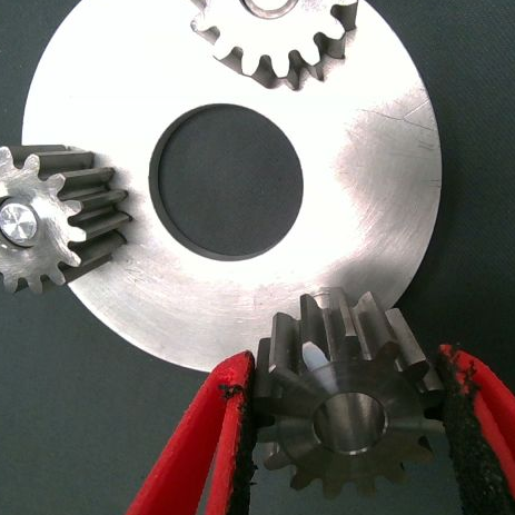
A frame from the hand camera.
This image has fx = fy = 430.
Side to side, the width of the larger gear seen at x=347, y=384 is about 3.7 centimeters.
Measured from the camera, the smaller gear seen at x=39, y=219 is 11.6 centimeters away.
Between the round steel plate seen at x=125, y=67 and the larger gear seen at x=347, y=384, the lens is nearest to the larger gear.
